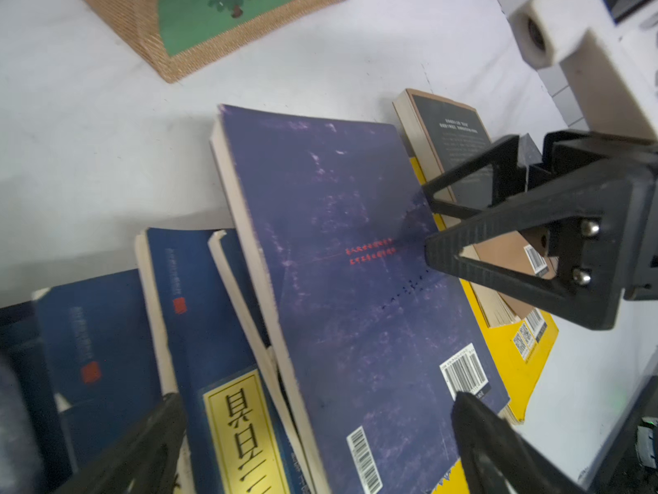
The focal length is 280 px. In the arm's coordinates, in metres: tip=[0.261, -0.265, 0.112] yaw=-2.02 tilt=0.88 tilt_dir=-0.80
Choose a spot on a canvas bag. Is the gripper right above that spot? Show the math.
Canvas bag: at (202, 38)
Going straight down, the gripper lands at: (282, 392)
Offset right in the picture ~ -0.060 m
Offset up in the picture ~ 0.223 m
Picture right, in the arm's axes = (cos(yaw), sin(yaw)) = (cos(-2.02), sin(-2.02)) = (-0.434, -0.901)
Picture up, in the arm's axes = (-sin(yaw), cos(yaw)) = (0.901, -0.434)
Move = offset right * picture right + offset up * picture up = -0.060 * (-0.434, -0.901) + 0.223 * (0.901, -0.434) = (0.227, -0.043) m
Goal = tip + move = (0.261, -0.265) + (0.227, -0.043) = (0.488, -0.308) m
Length of the move = sqrt(0.227**2 + (-0.043)**2) = 0.231 m
Lined up (within 0.02 m)? 0.231 >= 0.02, so no
